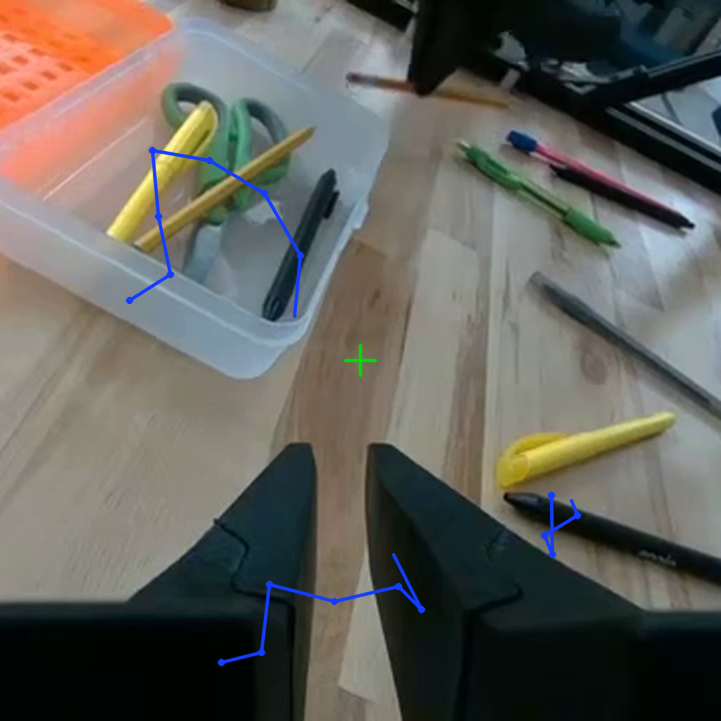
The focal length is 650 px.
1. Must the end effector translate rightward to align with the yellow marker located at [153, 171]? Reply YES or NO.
NO
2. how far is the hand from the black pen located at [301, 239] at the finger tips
22 centimetres
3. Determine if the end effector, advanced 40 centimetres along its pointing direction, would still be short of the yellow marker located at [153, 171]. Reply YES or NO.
NO
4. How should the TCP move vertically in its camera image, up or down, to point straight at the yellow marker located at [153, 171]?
up
